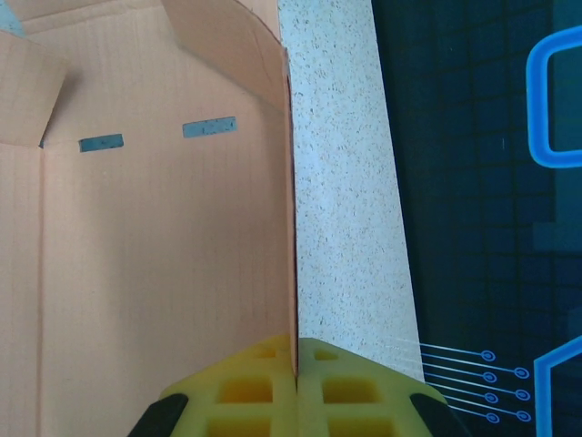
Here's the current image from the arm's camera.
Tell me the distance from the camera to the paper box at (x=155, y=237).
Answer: 15.7 cm
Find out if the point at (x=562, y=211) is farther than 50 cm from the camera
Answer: no
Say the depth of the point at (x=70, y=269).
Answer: 16.8 cm
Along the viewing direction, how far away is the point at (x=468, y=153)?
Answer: 41.9 cm
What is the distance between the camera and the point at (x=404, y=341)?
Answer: 47.0 cm
